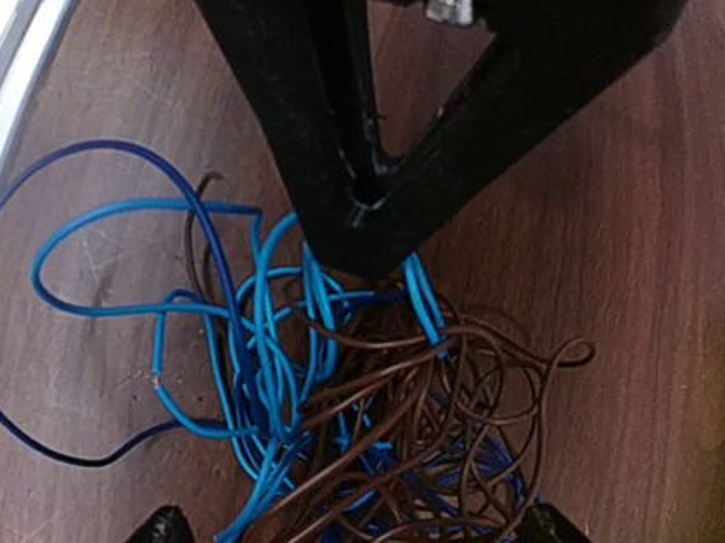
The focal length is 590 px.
If I'm looking through this camera, how far away is the spot at pixel 315,90 in cm?
8.5 cm.
Has the spot at pixel 301,462 got more than 9 cm of space between it and the camera? (Y/N)
Y.
How far is the spot at pixel 215,192 from the spot at pixel 301,462 in cm?
8.4 cm.
